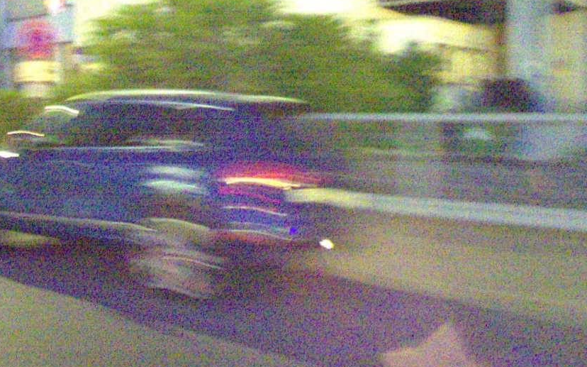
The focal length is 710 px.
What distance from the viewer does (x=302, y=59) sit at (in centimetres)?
1122

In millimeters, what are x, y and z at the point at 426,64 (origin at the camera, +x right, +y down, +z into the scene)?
(3629, -3262, 20925)

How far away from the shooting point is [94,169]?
6.27 m

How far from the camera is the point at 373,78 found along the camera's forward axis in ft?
43.9

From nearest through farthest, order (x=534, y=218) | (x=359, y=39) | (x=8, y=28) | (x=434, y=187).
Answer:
(x=534, y=218) < (x=434, y=187) < (x=359, y=39) < (x=8, y=28)

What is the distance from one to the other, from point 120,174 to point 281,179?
150 centimetres

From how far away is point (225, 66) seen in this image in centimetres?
1089

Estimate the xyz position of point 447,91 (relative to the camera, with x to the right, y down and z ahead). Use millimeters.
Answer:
(4576, -2768, 23042)

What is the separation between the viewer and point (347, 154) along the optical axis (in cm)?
644

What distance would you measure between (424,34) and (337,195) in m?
16.7

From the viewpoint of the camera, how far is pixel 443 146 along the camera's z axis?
31.5 ft

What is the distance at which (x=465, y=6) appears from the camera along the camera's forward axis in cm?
2844

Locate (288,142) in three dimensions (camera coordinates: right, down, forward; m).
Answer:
(-0.05, -0.32, 5.74)

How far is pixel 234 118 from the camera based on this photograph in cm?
578

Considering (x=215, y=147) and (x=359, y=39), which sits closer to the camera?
(x=215, y=147)

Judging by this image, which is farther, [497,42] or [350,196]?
[497,42]

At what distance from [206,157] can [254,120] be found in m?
0.48

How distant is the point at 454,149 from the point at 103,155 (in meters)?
5.05

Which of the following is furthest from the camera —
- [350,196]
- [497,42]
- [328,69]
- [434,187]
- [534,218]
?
[497,42]

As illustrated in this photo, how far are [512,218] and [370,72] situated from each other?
5.82m

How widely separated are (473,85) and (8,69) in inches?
959

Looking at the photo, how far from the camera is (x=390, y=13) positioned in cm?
2470

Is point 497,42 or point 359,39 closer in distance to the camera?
point 359,39
